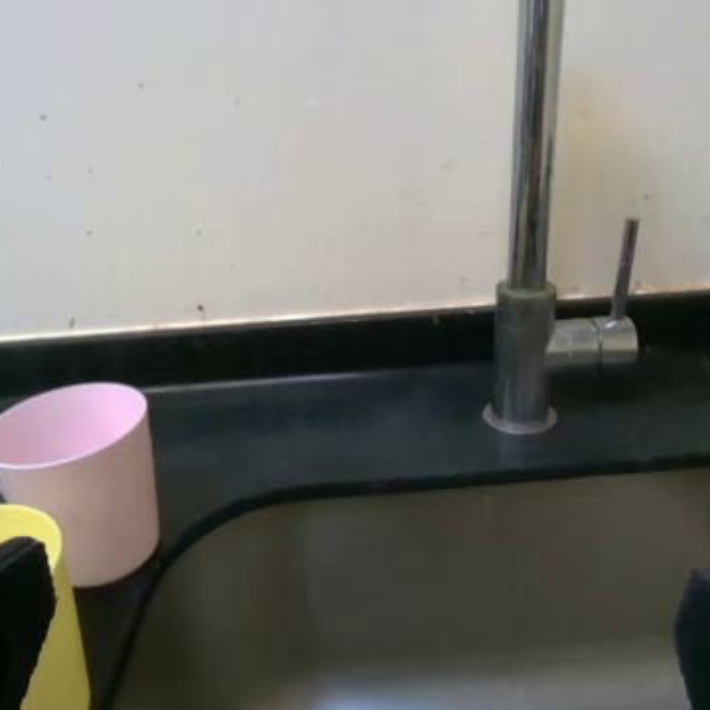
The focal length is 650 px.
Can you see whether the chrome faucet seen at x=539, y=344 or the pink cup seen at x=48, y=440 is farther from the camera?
the chrome faucet
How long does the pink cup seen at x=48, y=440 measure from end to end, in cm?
10.0 cm
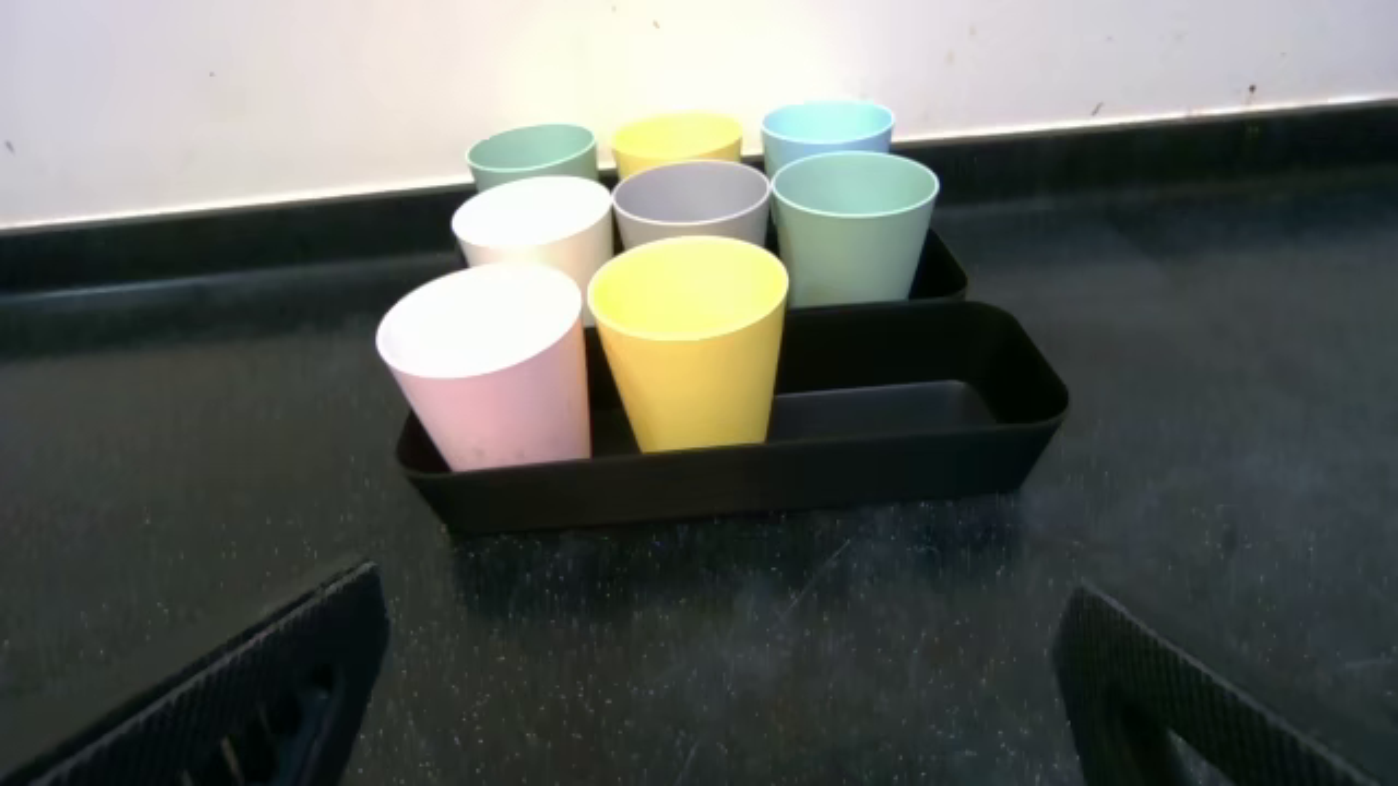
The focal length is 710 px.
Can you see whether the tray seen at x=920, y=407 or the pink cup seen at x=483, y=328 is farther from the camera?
the tray
